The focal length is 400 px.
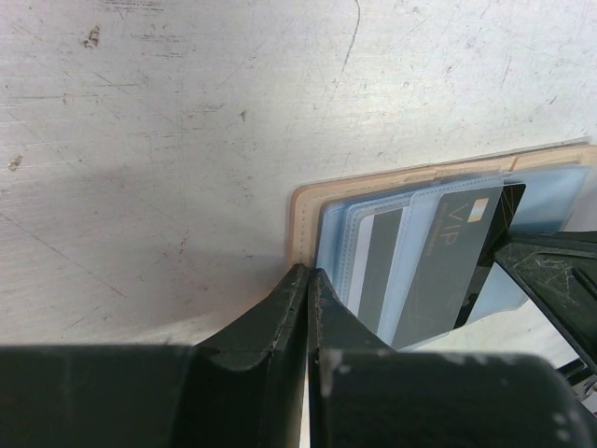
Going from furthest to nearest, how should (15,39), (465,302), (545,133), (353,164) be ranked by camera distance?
(465,302)
(545,133)
(353,164)
(15,39)

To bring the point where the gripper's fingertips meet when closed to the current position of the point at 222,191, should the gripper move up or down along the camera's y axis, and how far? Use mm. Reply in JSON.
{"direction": "up", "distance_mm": 28}

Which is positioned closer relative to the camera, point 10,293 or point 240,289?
point 10,293

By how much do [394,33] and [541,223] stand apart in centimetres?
13.6

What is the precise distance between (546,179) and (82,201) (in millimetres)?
186

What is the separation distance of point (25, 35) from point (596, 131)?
0.741ft

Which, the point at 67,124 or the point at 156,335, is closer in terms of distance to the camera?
the point at 67,124

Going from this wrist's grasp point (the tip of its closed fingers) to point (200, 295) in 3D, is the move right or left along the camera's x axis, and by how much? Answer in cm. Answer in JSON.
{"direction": "left", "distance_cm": 3.7}

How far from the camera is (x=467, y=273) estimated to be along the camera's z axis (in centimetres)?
19.1

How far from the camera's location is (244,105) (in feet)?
0.364

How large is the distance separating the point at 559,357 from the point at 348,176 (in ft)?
1.140

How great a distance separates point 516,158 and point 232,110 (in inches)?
4.99

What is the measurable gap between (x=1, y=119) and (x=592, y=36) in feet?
0.648

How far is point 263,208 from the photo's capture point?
13.1 centimetres

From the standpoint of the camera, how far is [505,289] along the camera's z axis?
216 millimetres

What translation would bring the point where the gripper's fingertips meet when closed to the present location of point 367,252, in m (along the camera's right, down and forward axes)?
(0.023, -0.008, 0.002)

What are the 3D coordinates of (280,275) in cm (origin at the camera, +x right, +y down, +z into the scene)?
(-0.7, 1.9, 15.0)

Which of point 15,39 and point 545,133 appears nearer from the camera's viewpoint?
point 15,39

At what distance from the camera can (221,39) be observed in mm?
99

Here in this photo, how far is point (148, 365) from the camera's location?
1.27 inches

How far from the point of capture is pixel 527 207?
184 millimetres

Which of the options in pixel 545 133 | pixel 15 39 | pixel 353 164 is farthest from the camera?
pixel 545 133

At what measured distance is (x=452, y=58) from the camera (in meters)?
0.130

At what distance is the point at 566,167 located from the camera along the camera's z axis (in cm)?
18.5

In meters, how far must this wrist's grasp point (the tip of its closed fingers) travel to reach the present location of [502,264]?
0.102

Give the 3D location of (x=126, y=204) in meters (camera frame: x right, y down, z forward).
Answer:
(-0.047, -0.005, 0.112)

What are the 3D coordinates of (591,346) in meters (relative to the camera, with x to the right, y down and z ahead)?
(0.140, 0.059, 0.182)
